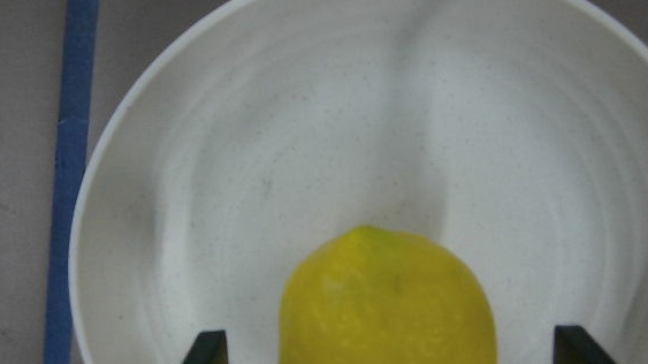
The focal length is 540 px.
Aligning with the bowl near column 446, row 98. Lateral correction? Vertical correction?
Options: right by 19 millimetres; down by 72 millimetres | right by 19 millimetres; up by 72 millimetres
right by 19 millimetres; up by 72 millimetres
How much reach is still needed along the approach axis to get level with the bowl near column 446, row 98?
18 millimetres.
